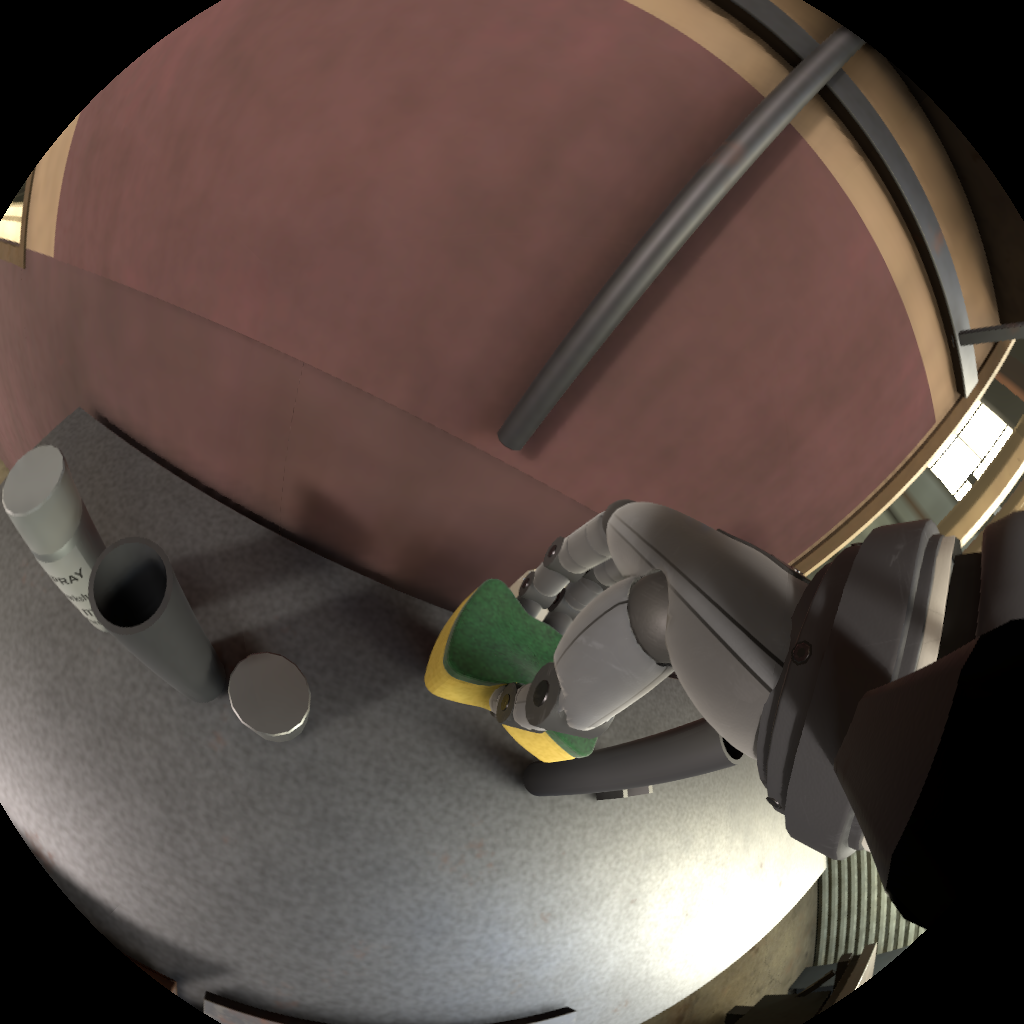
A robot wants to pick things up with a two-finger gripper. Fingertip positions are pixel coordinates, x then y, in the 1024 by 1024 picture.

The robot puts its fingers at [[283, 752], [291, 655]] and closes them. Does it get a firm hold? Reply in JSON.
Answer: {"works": true}

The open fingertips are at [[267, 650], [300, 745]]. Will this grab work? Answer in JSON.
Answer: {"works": true}

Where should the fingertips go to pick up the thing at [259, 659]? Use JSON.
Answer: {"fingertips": [[254, 744], [290, 656]]}

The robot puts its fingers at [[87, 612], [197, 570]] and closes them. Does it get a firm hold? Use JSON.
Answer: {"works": true}

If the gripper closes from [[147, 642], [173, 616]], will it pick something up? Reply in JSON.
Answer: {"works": false, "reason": "too_narrow"}

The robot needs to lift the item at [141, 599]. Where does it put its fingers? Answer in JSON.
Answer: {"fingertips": [[103, 648], [187, 567]]}

